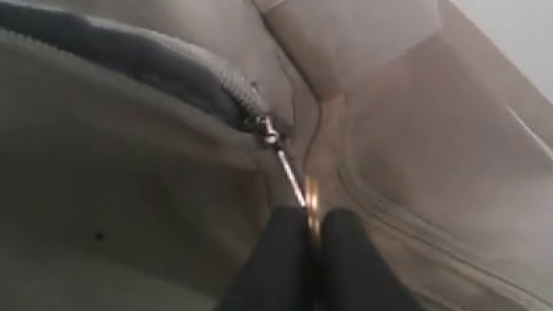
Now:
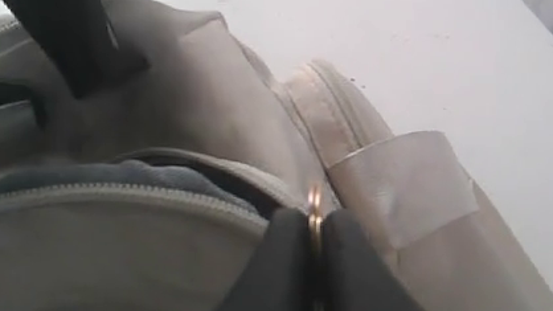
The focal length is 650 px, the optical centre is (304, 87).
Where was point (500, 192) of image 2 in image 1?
[467, 6]
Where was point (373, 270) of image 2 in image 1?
on the gripper
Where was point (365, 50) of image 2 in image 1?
out of view
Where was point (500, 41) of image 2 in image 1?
out of view
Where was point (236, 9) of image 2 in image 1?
out of view
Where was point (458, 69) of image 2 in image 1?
out of view
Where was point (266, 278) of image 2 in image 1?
on the gripper
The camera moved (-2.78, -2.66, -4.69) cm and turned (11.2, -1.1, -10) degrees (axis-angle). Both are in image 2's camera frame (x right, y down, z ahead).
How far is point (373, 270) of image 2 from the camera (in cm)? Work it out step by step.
Match in image 1: it moves with the camera, so can't triangulate
Depth by eye ~ 9.2 cm
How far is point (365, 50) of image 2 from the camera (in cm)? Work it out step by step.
Match in image 1: out of view, so can't triangulate
Depth by eye ~ 60.6 cm
